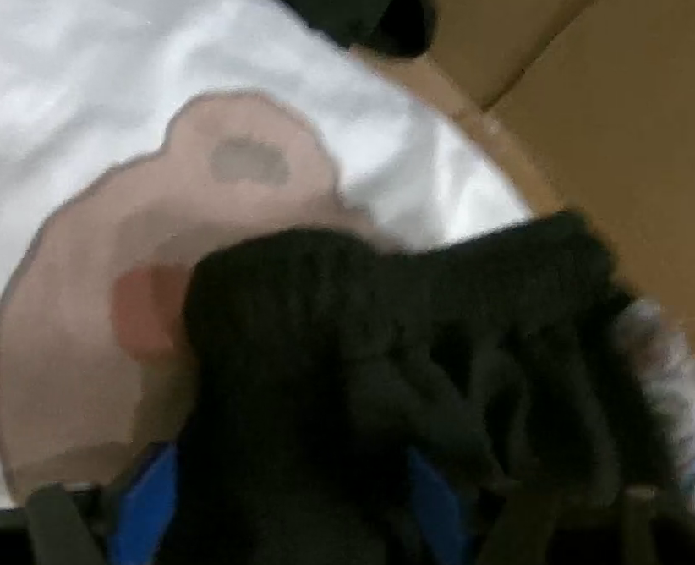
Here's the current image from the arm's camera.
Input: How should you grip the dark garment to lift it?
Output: Pinch only its gathered waistband and lift slowly, so the white fabric underneath isn't picked up with it.
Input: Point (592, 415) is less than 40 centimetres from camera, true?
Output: yep
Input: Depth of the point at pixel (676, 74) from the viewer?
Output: 34.0 centimetres
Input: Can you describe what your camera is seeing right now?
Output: I see a dark garment with a gathered waistband lying over white fabric printed with a brownish-pink cartoon animal, with brown cardboard at the upper right.
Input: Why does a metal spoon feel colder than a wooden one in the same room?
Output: Metal conducts heat away from your hand faster than wood does.
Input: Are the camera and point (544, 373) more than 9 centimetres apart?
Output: yep
